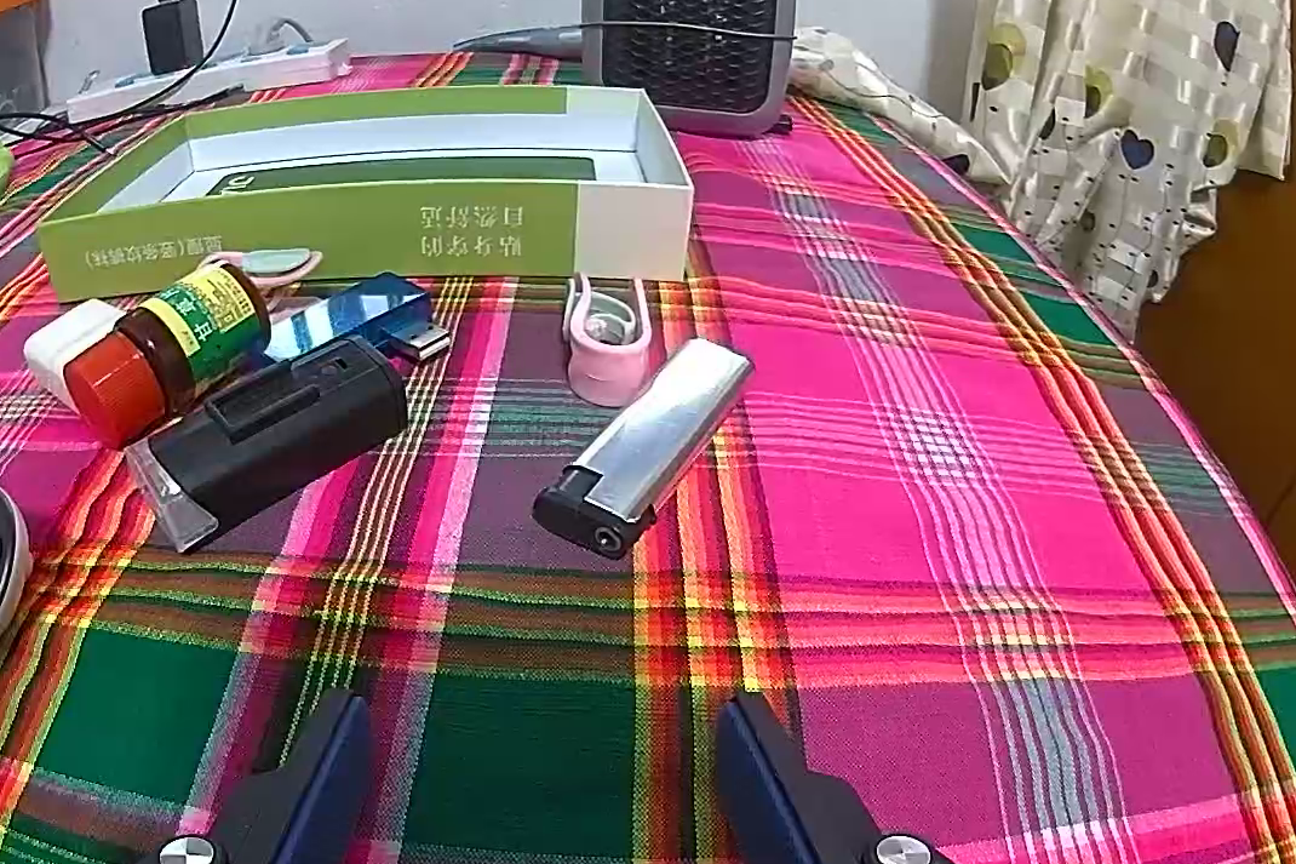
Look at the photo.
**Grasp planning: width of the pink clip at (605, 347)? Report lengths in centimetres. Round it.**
2

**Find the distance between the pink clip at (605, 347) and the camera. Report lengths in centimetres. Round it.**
18

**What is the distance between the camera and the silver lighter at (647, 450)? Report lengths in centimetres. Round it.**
16

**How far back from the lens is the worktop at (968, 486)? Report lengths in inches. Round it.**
7

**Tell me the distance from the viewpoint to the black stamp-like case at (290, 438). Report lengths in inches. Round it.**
6

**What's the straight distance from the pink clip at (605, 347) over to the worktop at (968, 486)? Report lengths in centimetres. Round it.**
10

